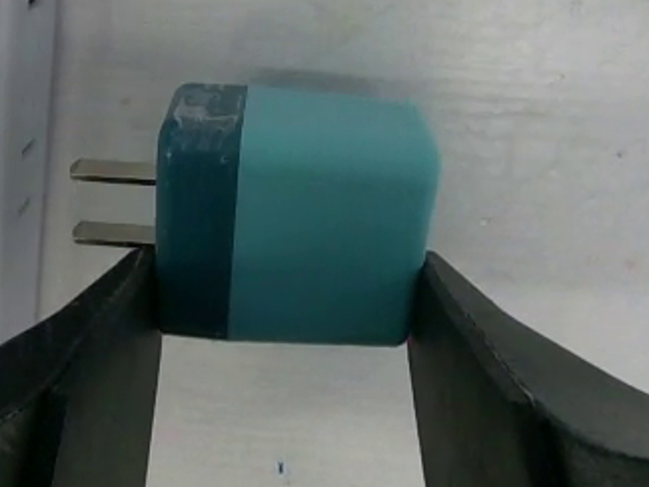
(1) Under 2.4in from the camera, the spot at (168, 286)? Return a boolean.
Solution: False
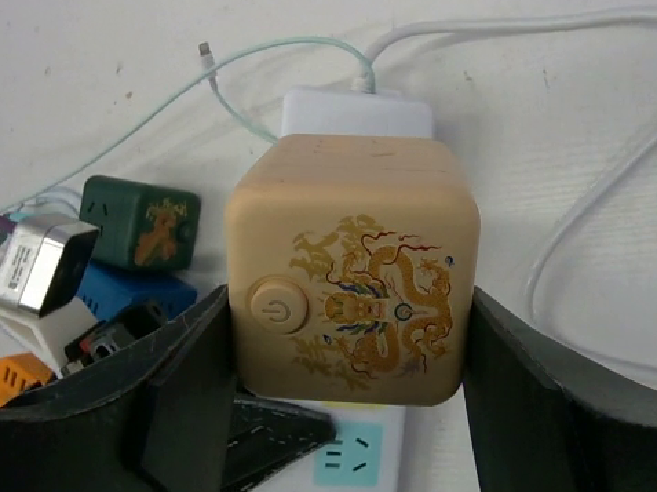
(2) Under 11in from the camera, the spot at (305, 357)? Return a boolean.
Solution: True
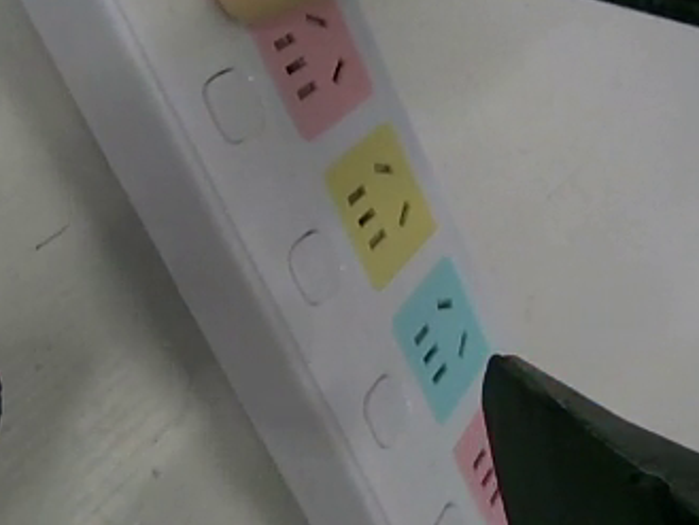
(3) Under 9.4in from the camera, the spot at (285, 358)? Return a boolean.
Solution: True
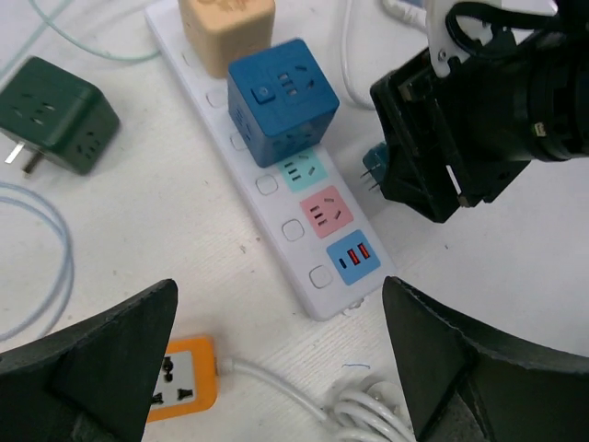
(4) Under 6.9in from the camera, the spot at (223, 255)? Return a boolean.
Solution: False
